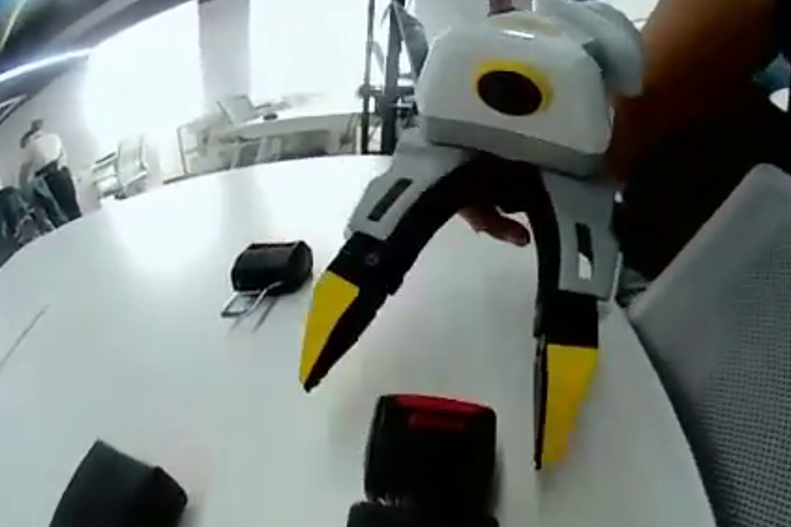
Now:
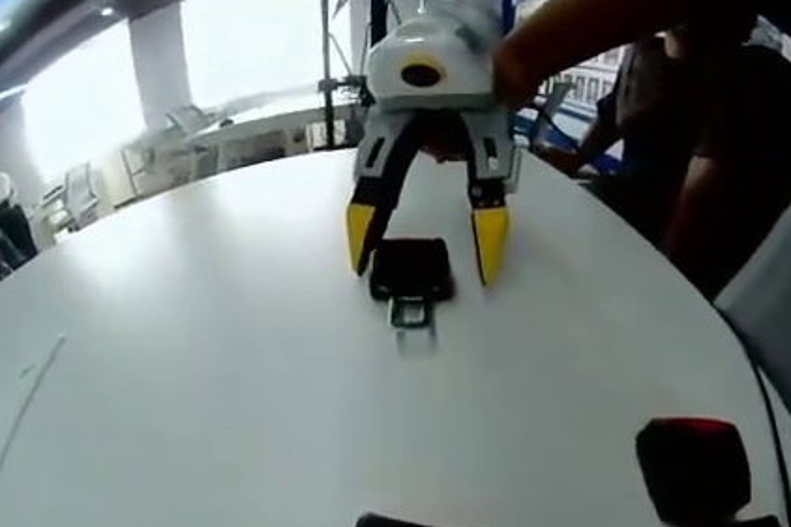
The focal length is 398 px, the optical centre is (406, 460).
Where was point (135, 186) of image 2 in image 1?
[186, 165]
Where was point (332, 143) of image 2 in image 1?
[366, 149]
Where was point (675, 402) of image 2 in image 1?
[480, 392]
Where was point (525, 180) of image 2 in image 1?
hidden
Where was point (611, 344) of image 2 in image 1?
[434, 332]
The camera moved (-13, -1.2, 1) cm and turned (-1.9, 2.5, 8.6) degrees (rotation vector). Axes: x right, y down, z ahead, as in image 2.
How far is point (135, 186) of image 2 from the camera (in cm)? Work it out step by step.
Match in image 1: (186, 165)
Lens distortion: too large to triangulate
Depth ≈ 247.2 cm
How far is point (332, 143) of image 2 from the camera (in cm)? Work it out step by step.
Match in image 1: (366, 149)
Lens distortion: too large to triangulate
Depth ≈ 125.1 cm
